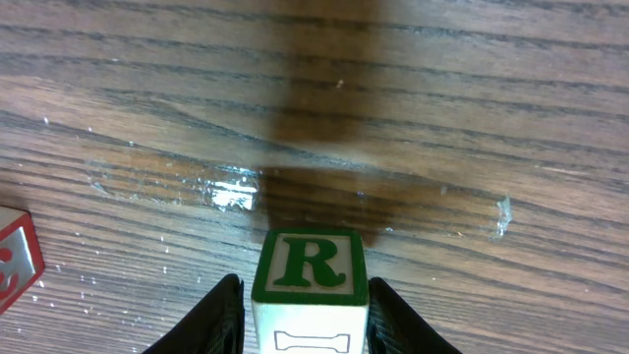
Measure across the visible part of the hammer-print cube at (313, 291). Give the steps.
Physical size ≈ 2.9 cm
Opposite edges: (253, 291), (367, 291)
Size in pixels = 367 - 253 = 114 px
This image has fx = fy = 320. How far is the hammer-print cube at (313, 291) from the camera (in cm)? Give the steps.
Distance = focal length × physical size / size in pixels = 320 × 2.9 / 114 = 8.1 cm
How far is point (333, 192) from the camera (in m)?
0.10
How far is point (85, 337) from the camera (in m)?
0.14
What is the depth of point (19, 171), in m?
0.10
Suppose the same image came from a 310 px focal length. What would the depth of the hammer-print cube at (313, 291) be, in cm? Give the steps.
Distance = focal length × physical size / size in pixels = 310 × 2.9 / 114 = 7.9 cm
